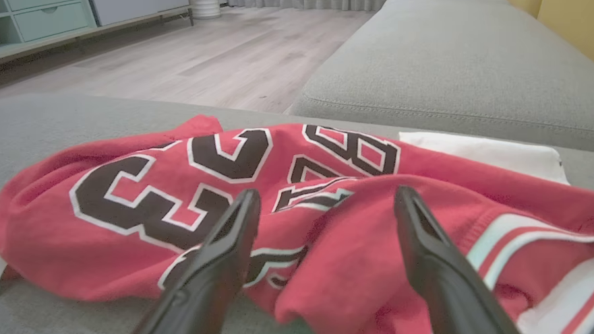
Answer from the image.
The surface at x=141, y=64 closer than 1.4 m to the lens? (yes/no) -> No
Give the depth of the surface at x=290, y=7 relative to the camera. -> Approx. 3.64 m
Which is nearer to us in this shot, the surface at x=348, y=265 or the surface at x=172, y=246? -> The surface at x=348, y=265
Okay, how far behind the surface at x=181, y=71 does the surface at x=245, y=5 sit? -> Approx. 2.00 m
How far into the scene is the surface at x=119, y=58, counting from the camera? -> Approx. 2.12 m
